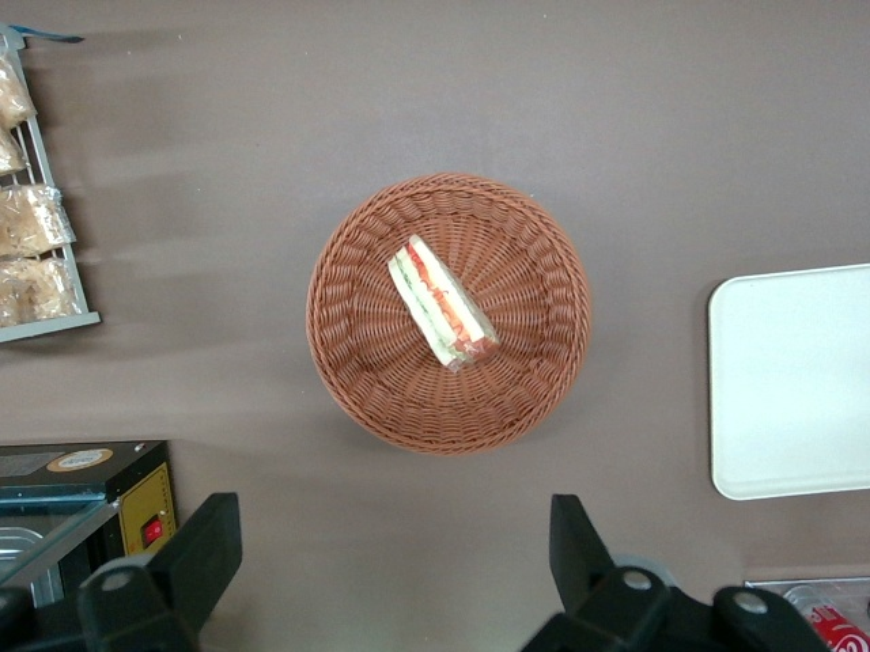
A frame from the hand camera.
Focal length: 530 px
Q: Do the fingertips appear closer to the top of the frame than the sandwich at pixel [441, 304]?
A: No.
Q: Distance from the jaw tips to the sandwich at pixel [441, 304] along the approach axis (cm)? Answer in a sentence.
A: Moving straight along its axis, the tool tip reaches the level of the sandwich at pixel [441, 304] after 33.9 cm.
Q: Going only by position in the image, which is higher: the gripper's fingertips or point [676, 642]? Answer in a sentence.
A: The gripper's fingertips are higher in the image.
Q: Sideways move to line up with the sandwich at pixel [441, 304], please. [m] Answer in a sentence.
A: The horizontal offset in the image from the tool tip to the sandwich at pixel [441, 304] is 0.016 m right.
